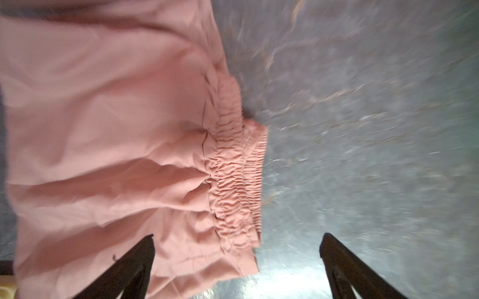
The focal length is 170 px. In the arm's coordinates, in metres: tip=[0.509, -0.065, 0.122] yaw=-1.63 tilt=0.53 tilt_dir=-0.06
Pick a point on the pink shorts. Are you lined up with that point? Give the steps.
Pink shorts: at (137, 150)
Where the gripper would land: (236, 207)
Offset right in the image ≈ -0.105 m
Offset up in the image ≈ 0.056 m
Image right, in the arm's axes = (cos(yaw), sin(yaw)) = (cos(-1.63), sin(-1.63)) = (-0.059, -0.998)
Image up, in the arm's axes = (-sin(yaw), cos(yaw)) = (0.998, -0.059)
Move = offset right * image right + offset up * image up = -0.105 * (-0.059, -0.998) + 0.056 * (0.998, -0.059) = (0.062, 0.101) m
New position = tip + move = (0.509, -0.065) + (0.062, 0.101) = (0.571, 0.036) m
Distance to move = sqrt(0.062^2 + 0.101^2) = 0.119 m
Lined up (within 0.02 m)? 0.119 >= 0.02, so no
